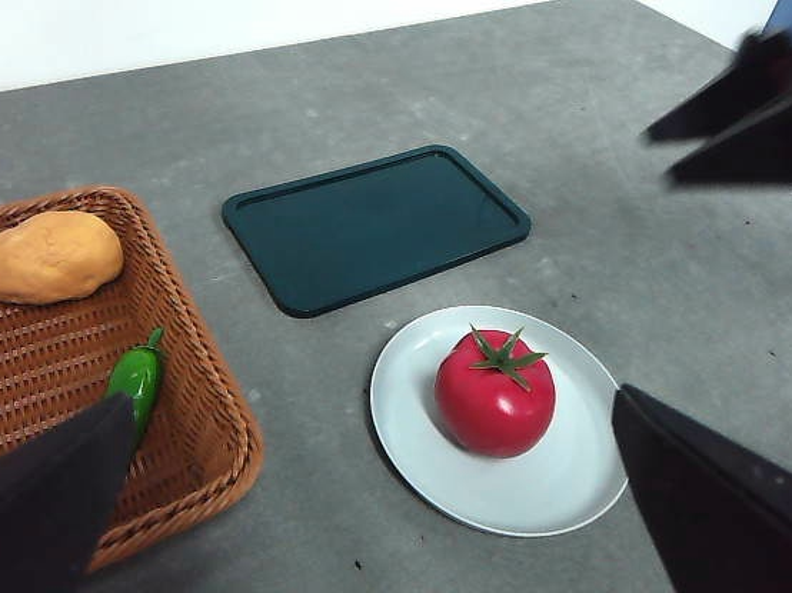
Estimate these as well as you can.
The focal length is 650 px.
If the photo is cropped starting at the lower edge, would the tomato located at (495, 395) be removed before the orange-yellow fruit located at (49, 257)? Yes
Mirror this picture across its vertical midline: is the orange-yellow fruit located at (49, 257) now left or right of centre? Right
Is the orange-yellow fruit located at (49, 257) in the direction the gripper goes when it moves left in the camera image? Yes
Starting above the tomato located at (495, 395), does the gripper need to move right in the image to reach the green pepper located at (135, 376)? No
If this picture were rotated 180 degrees, would the green pepper located at (135, 376) end up to the right or left of the tomato located at (495, 395)? Right
